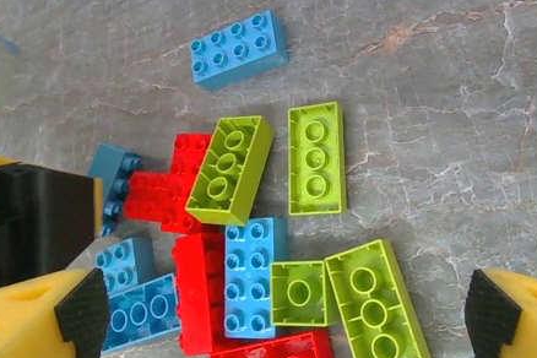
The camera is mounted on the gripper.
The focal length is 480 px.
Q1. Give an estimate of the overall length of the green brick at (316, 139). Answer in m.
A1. 0.063 metres

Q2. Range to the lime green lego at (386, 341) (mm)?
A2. 229 millimetres

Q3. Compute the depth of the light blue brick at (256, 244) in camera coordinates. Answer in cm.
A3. 27.1 centimetres

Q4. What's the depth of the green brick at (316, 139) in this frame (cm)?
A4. 28.4 centimetres

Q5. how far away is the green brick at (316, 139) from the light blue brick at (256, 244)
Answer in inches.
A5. 2.7 inches

